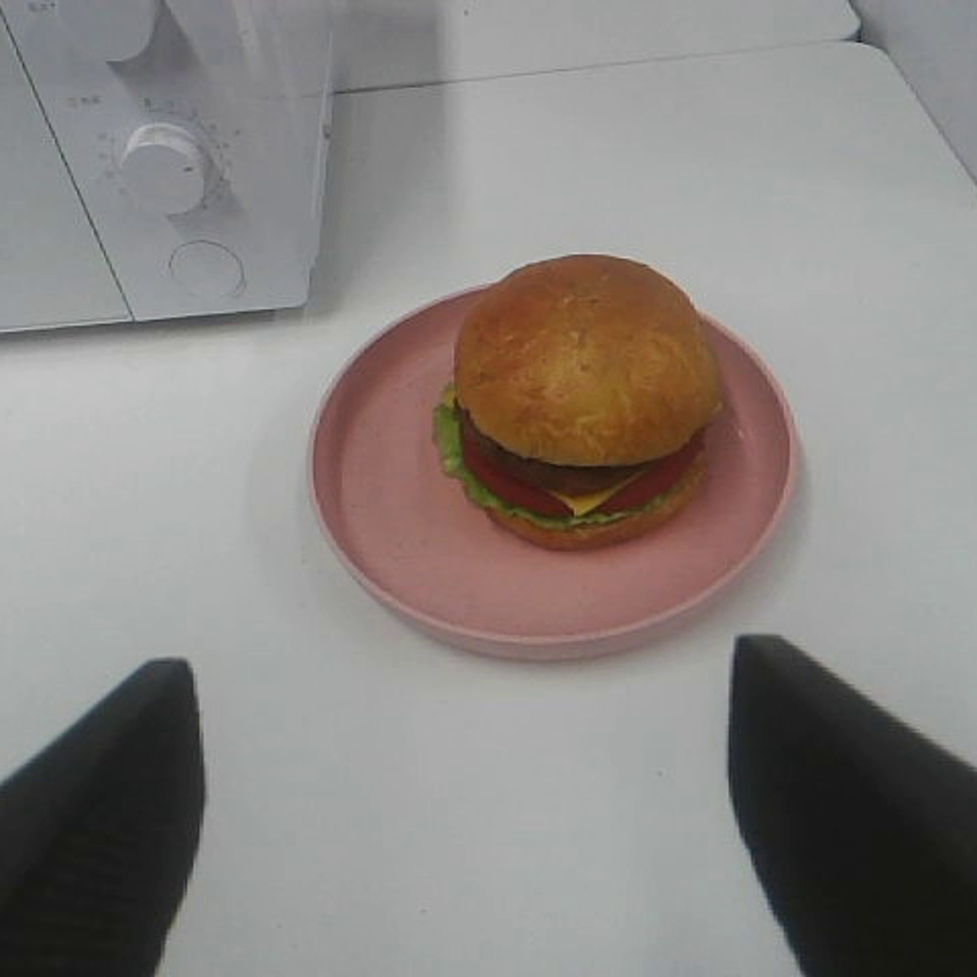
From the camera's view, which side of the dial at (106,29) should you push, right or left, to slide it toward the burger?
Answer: Left.
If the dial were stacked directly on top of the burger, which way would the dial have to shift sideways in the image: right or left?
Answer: Right.
